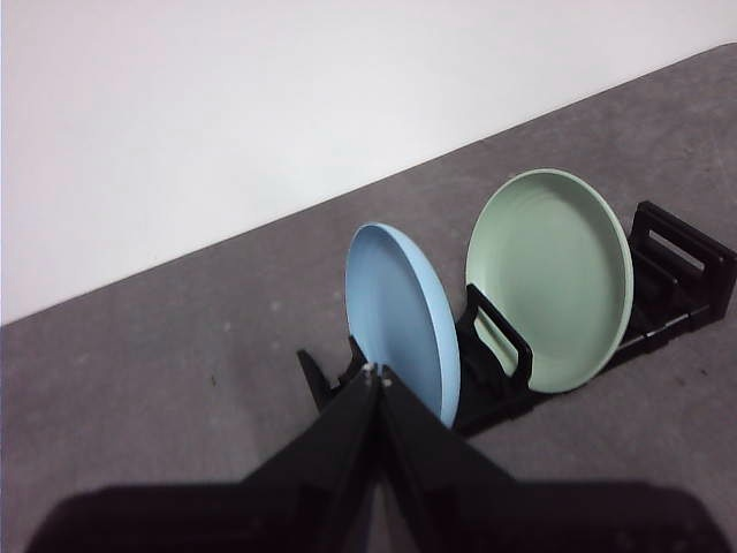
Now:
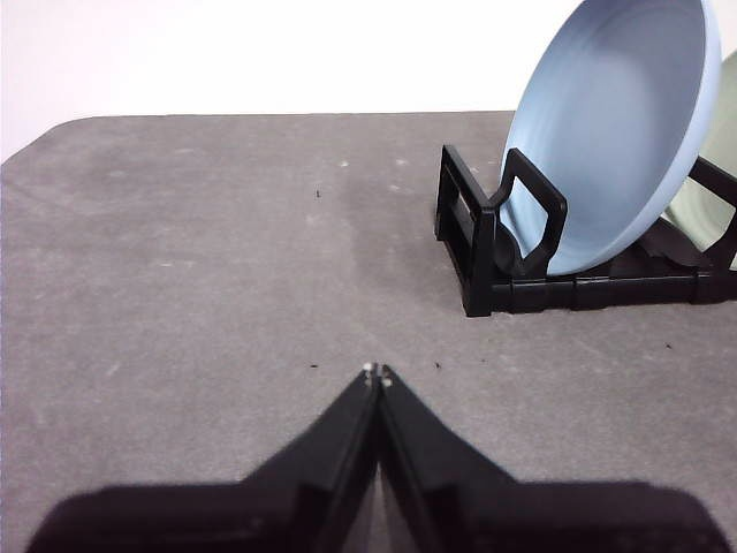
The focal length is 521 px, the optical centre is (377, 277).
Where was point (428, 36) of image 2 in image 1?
[261, 158]
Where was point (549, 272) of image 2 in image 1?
hidden
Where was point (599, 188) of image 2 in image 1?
[416, 366]
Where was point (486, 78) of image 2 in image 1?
[325, 171]
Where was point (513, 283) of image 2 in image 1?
hidden
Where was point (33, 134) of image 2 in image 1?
out of view
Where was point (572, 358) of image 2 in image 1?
hidden
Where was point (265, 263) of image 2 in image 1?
hidden
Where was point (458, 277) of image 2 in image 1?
hidden
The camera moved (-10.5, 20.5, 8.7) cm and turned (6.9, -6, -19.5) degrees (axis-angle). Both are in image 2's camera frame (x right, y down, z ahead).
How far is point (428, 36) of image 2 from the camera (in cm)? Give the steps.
Same point in image 1: (261, 158)
Lens distortion: small
With the camera's turn undone = (261, 158) rotated by (-6.9, 6, 19.5) degrees = (352, 201)
Parallax in y = 201 − 36 = 165 px
Pixels from centre = 201 − 277 = -76 px
Depth = (focal length × move down − pixels from centre × move ahead) / parallax = (521 × 20.5 − (-76) × 8.7) / 165 = (10680.5 − (-661.2)) / 165 = 11341.7 / 165 = 68.7 cm
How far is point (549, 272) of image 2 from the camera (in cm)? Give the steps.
Same point in image 1: hidden, so can't triangulate
Depth ≈ 34.1 cm
